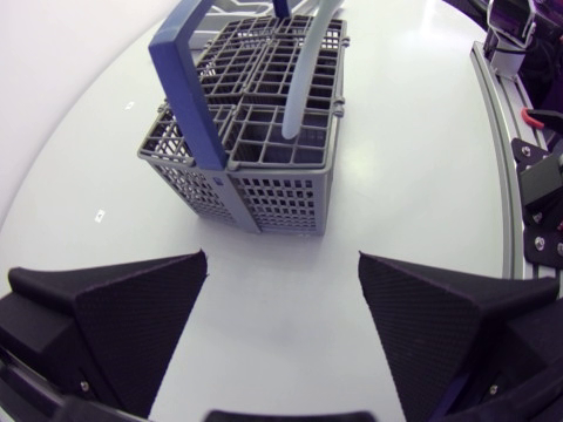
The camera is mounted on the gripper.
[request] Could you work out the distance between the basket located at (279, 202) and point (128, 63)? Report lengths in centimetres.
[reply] 61.8 centimeters
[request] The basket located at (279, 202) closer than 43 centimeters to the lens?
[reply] yes
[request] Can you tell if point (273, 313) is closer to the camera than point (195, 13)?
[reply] no
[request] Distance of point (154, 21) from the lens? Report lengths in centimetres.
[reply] 63.3 centimeters
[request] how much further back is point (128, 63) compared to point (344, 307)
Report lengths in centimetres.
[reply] 28.7 centimeters
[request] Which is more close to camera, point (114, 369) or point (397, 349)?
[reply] point (114, 369)
